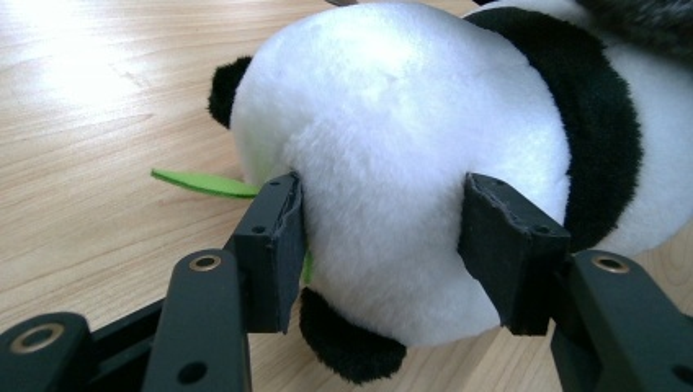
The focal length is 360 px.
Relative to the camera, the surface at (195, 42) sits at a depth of 25 centimeters.
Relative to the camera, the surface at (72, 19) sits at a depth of 23 centimeters.
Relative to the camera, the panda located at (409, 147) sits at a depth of 9 centimeters.
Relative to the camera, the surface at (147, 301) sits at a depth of 14 centimeters.
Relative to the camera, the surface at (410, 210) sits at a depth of 9 centimeters.
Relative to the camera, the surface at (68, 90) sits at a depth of 19 centimeters.
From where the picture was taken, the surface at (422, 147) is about 9 centimeters away.
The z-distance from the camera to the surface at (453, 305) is 10 centimeters.
